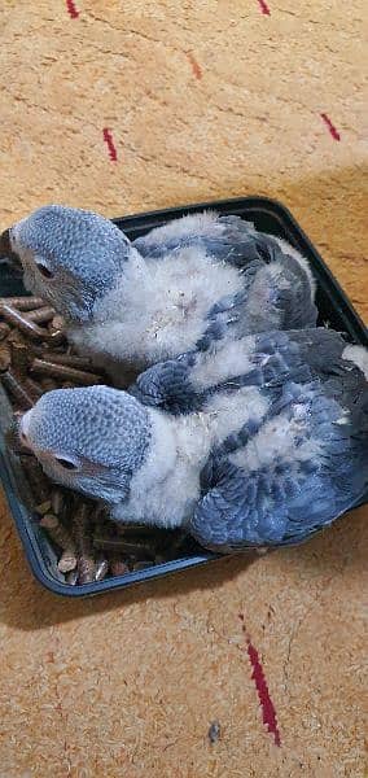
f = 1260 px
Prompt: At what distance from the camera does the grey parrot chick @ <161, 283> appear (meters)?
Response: 0.450 meters

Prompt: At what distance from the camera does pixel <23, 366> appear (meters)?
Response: 0.500 meters

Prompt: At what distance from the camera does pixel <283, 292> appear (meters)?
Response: 0.452 meters

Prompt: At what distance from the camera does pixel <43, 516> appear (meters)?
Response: 0.466 meters

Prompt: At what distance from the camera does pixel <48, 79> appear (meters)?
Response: 0.613 meters

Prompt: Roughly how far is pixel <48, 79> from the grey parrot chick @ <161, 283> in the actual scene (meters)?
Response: 0.206 meters

